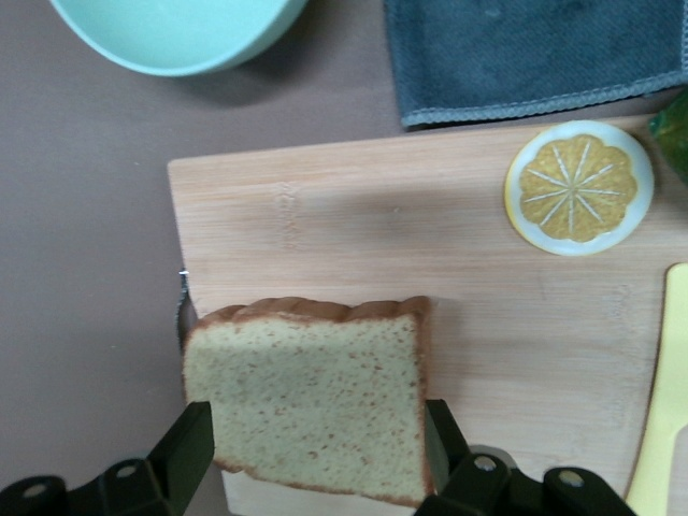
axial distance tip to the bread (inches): 2.2
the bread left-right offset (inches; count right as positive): -0.2
